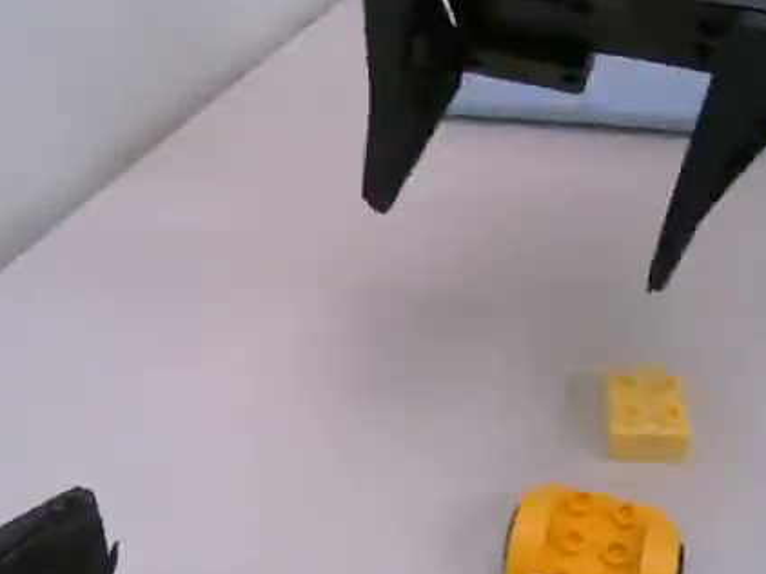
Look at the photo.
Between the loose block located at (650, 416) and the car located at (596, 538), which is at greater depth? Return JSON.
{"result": "loose block"}
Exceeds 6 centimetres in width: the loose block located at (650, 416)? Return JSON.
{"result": false}
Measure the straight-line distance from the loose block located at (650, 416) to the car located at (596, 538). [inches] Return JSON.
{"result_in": 2.6}
